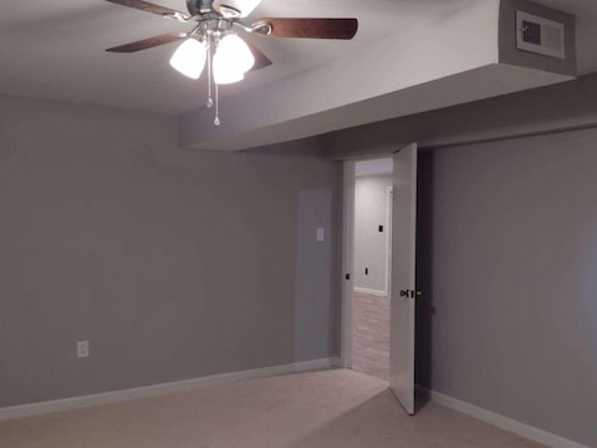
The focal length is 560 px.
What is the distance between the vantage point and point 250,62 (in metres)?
2.04

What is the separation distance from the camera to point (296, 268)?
520 cm

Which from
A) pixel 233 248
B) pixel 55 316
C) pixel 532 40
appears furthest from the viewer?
pixel 233 248

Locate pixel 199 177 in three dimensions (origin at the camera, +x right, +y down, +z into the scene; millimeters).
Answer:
(-814, -385, 4695)

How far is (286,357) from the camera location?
5142 millimetres

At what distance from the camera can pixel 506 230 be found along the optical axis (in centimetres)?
373

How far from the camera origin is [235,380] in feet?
15.8

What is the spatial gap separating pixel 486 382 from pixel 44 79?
3.45 metres

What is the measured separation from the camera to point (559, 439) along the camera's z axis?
11.0 ft

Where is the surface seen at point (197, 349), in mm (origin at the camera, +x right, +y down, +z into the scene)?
(-835, 1033, 4696)

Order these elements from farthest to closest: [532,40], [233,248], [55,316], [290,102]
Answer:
[233,248] > [55,316] > [290,102] > [532,40]

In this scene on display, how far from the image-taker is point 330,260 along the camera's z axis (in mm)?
5394

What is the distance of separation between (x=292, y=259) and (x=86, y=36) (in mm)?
2983

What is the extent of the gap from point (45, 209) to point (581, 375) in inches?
145

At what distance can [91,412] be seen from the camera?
4.05 metres

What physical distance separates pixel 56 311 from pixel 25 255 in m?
0.45

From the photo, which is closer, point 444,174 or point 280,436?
point 280,436

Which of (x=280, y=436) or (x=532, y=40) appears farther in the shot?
(x=280, y=436)

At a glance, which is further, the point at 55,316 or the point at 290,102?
the point at 55,316

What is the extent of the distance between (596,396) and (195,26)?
115 inches

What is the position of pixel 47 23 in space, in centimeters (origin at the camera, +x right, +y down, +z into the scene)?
(-105, -85, 242)

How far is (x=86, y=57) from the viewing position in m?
2.94

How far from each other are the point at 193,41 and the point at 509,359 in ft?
9.45
